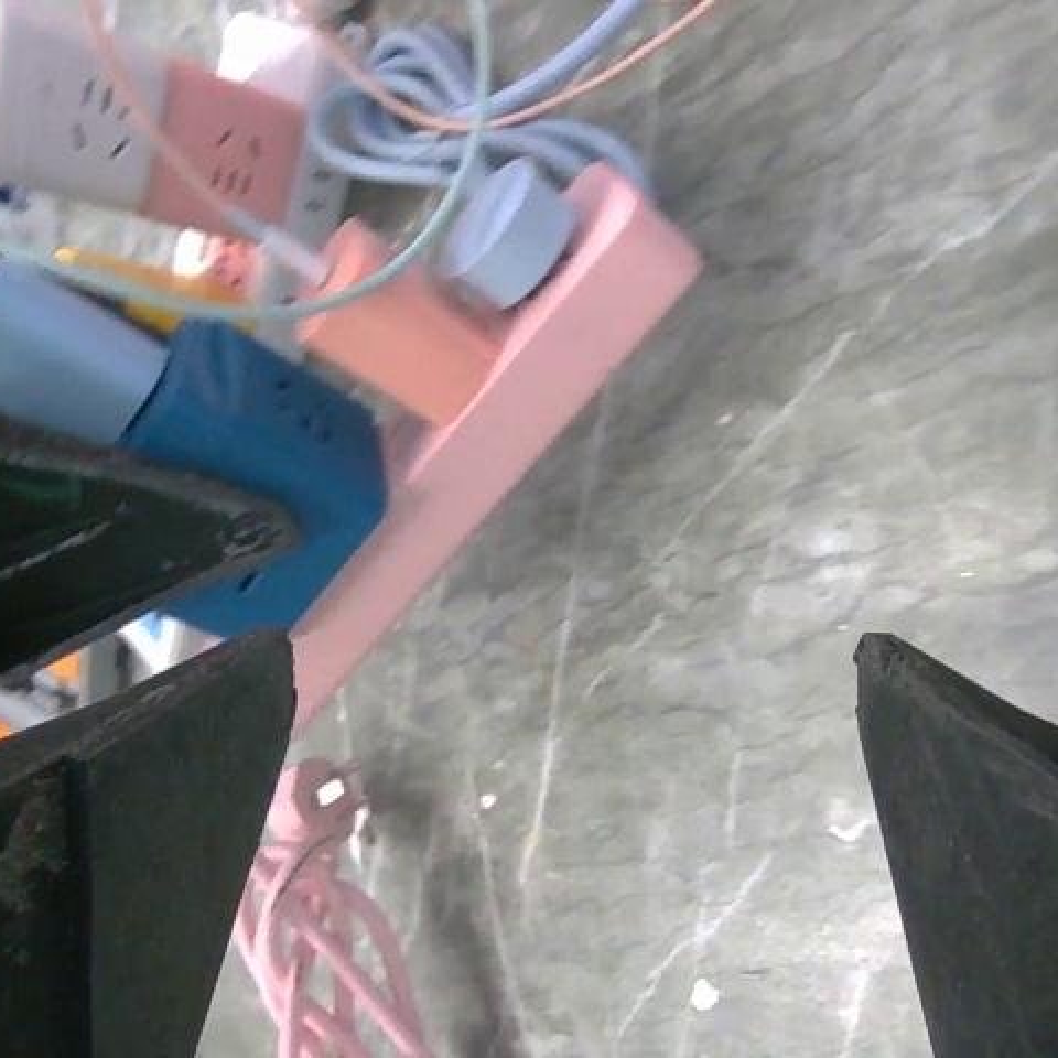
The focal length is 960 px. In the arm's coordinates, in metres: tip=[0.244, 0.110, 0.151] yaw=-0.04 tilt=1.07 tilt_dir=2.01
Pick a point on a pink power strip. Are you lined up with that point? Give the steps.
Pink power strip: at (574, 331)
Going straight down, the gripper lands at: (932, 604)
Gap right in the image ≈ -0.058 m
Gap up in the image ≈ 0.068 m
Image right, in the arm's axes = (cos(yaw), sin(yaw)) = (cos(-0.04), sin(-0.04)) = (0.999, -0.040)
Image up, in the arm's axes = (-sin(yaw), cos(yaw)) = (0.040, 0.999)
Move = gap right × image right + gap up × image up = -0.058 × (0.999, -0.040) + 0.068 × (0.040, 0.999) = (-0.055, 0.070) m
Target = tip + move = (0.244, 0.110) + (-0.055, 0.070) = (0.189, 0.180) m
Length of the move = √((-0.055)² + 0.070²) = 0.089 m
Lined up (within 0.02 m)? 0.089 ≥ 0.02, so no
